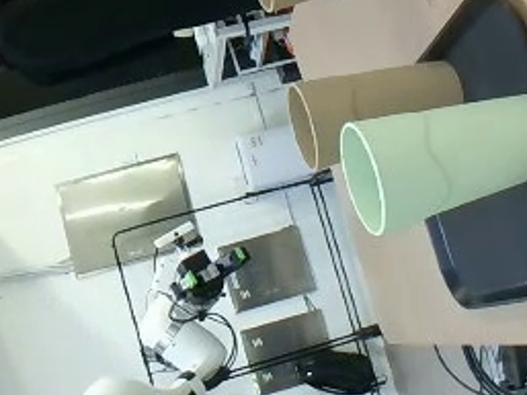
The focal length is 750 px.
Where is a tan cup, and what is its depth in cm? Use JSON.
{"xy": [325, 105], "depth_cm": 65.4}
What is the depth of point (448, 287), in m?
0.887
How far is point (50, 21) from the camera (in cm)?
236.9
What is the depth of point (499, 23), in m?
0.577
